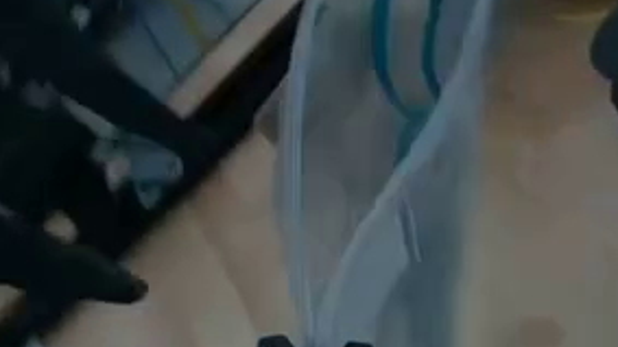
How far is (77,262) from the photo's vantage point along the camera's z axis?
0.427 ft

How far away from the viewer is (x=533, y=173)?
398mm

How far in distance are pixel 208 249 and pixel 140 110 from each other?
42.3 cm

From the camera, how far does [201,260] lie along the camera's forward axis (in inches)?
21.47

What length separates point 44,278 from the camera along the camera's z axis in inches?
5.02

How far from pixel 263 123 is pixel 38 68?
1.290 ft

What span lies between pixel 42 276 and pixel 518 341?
0.27 m

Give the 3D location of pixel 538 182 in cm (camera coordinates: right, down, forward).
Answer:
(12.1, 0.6, 39.2)

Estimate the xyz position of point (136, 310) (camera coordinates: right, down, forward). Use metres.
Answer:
(-0.141, 0.112, 0.561)

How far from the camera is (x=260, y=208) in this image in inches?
21.17

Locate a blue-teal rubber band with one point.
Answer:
(398, 12)

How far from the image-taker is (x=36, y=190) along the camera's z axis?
1.858ft

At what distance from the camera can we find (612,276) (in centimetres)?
33.2

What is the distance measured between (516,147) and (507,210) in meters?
0.04

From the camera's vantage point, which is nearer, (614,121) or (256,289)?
(614,121)

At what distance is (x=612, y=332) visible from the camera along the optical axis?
314 mm
